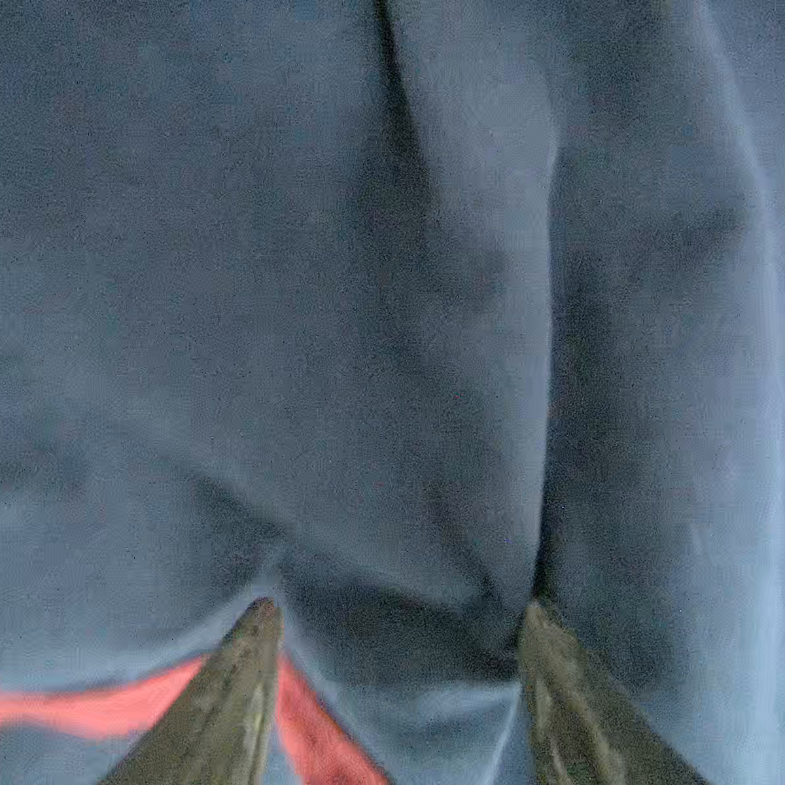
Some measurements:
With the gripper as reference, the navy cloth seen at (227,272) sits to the left.
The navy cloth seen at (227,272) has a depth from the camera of 8.9 centimeters.
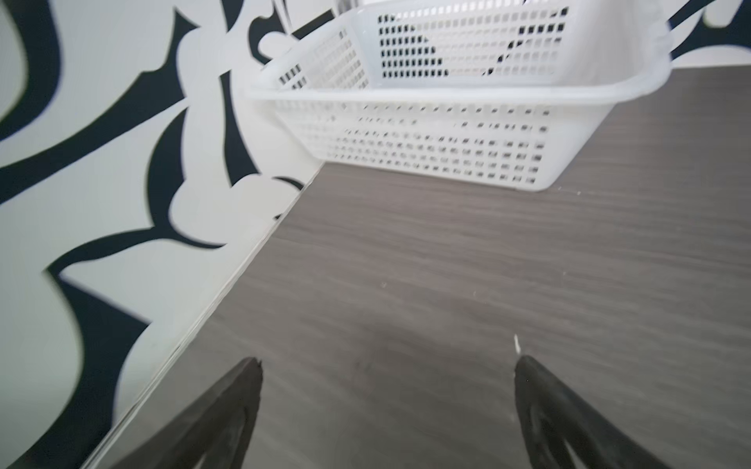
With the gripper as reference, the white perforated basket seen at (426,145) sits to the right.
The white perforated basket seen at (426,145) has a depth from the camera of 24.7 centimeters.
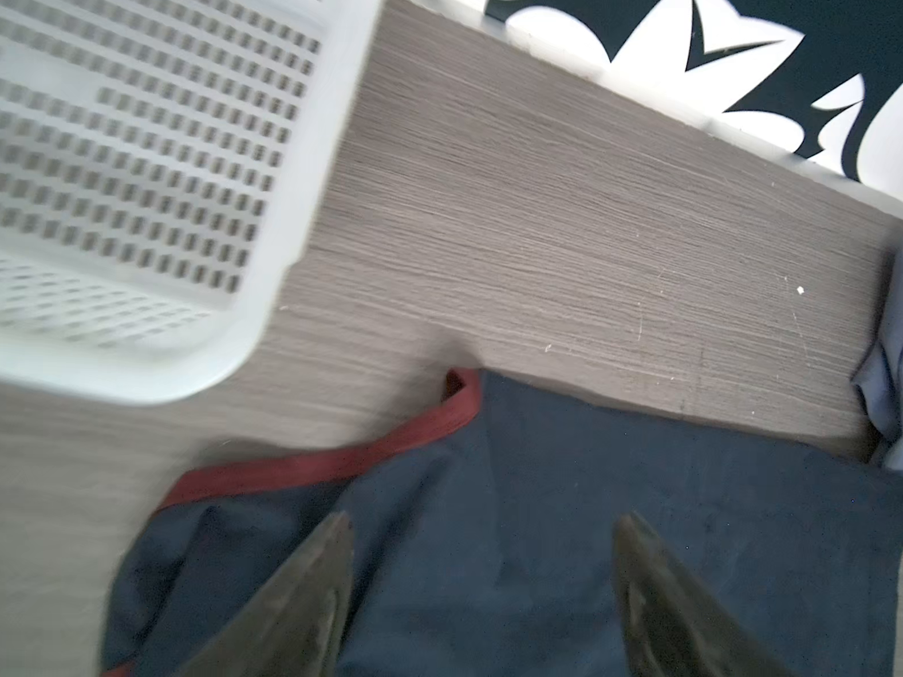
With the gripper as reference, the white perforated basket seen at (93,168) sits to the left.
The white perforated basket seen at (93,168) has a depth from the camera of 22.4 centimeters.
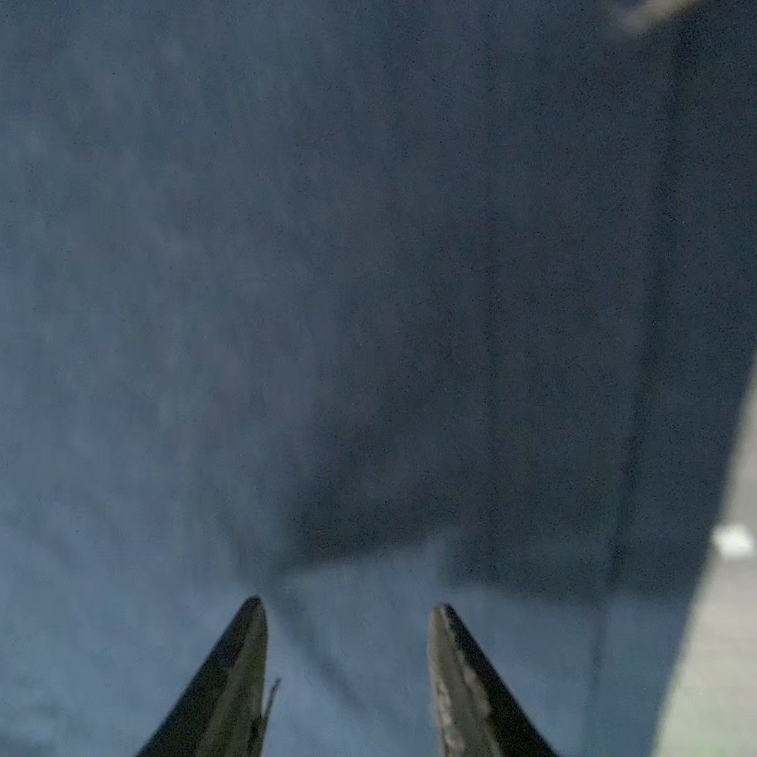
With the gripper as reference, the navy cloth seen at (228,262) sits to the left.
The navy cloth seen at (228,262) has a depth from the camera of 8.7 centimeters.
